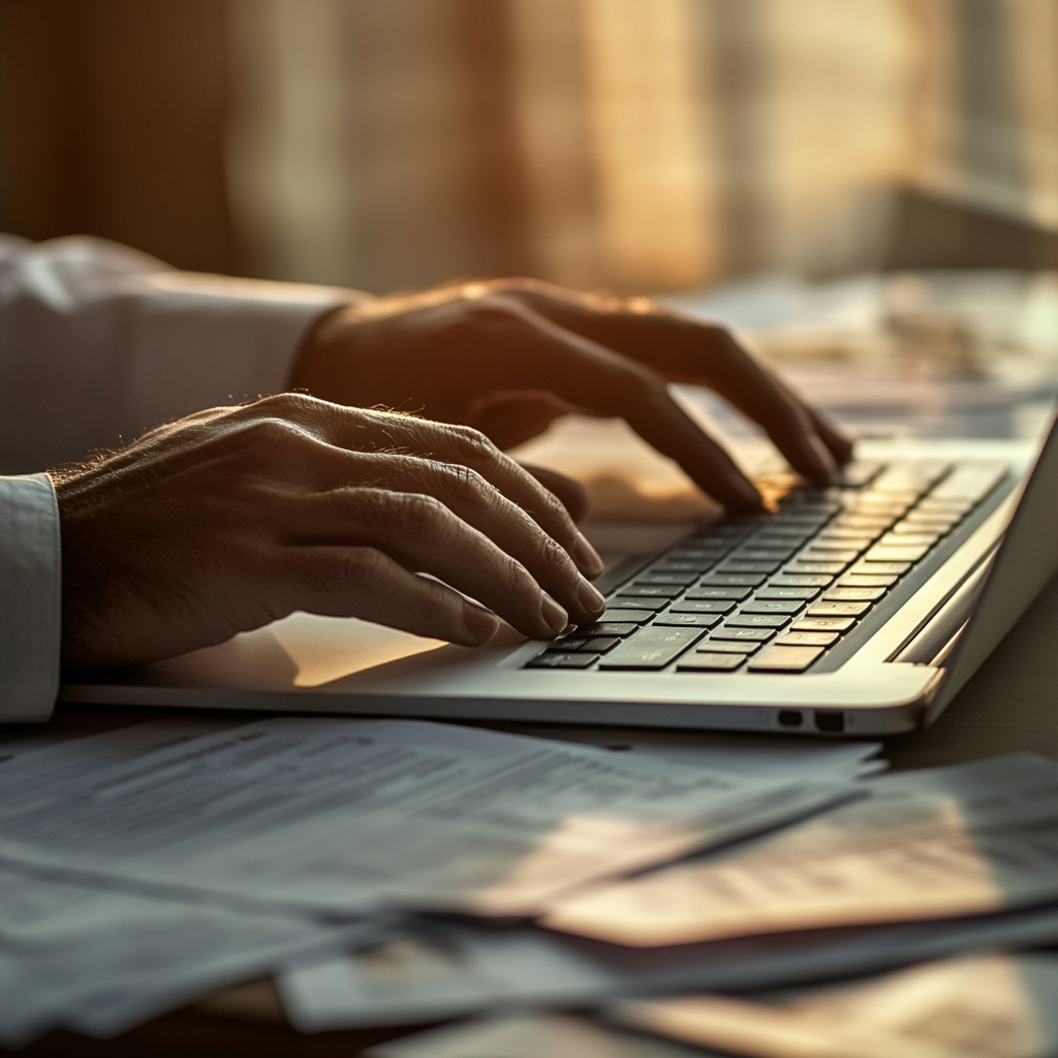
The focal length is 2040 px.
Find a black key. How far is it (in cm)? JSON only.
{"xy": [652, 649], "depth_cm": 53.7}
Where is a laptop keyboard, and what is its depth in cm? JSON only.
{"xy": [778, 576], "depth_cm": 60.9}
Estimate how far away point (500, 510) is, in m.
0.556
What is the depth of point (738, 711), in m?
0.497
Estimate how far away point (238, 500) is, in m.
0.540
